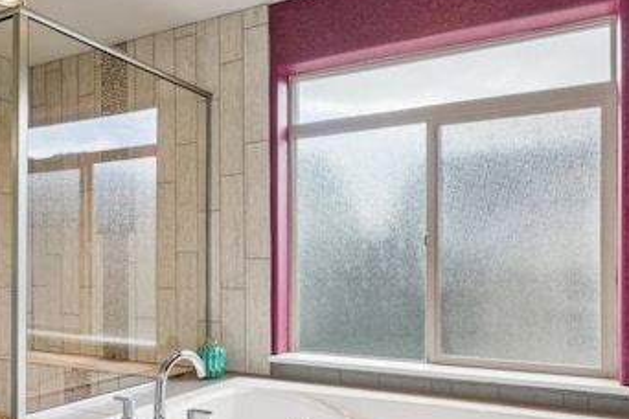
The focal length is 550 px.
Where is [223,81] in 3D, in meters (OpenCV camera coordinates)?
(-0.50, -0.67, 3.05)

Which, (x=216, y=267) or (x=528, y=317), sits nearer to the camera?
(x=528, y=317)

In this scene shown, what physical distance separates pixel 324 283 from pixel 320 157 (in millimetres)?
669

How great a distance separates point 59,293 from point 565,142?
222 cm

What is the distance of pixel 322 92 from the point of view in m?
3.00

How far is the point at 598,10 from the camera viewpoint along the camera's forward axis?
2.39 m

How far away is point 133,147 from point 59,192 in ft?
1.72

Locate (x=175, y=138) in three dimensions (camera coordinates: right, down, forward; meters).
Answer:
(-0.72, -0.35, 2.87)

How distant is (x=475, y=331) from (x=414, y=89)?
1190 mm

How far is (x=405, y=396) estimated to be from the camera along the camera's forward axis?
2.28 metres

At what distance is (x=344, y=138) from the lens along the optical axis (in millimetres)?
2910

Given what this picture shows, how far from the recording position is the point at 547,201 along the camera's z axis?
2.42 m

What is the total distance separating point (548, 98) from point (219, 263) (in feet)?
5.77

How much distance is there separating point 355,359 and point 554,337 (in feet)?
2.98

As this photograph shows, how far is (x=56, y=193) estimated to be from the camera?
220 cm

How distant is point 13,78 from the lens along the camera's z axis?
2082 millimetres

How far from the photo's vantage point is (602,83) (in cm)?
240

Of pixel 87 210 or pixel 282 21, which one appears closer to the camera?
pixel 87 210

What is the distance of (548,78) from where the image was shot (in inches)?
98.5

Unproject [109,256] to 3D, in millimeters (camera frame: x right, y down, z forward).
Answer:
(-942, 220, 2450)

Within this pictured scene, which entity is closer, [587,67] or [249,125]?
[587,67]
